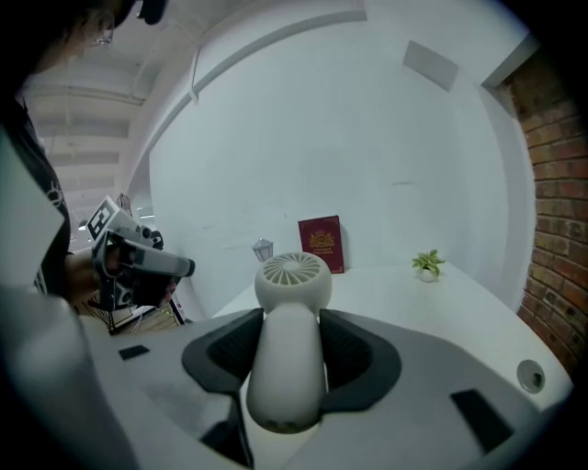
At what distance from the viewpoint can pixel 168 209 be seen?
38.01 inches

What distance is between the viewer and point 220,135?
62.7 cm

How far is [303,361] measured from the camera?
0.214ft

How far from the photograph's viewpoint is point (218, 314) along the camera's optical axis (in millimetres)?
374

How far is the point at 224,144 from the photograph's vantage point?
0.630m

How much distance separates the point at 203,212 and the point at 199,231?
14.4cm

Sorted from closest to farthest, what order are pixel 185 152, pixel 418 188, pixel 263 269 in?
1. pixel 263 269
2. pixel 418 188
3. pixel 185 152

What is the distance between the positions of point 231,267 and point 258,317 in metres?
0.769

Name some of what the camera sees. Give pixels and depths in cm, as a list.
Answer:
- white fan (292, 275): 11.6 cm

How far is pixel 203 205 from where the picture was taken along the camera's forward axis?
30.35 inches

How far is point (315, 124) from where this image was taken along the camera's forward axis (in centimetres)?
46.5

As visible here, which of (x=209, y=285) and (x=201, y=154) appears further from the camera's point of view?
(x=209, y=285)

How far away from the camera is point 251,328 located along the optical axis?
90 millimetres

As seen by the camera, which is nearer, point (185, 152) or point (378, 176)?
point (378, 176)

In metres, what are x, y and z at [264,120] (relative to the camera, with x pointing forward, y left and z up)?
(0.529, 0.141, 0.545)

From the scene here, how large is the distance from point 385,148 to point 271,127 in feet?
1.589

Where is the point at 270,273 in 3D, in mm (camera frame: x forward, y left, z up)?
(117, 21, -32)

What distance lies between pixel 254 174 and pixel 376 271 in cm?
65.9
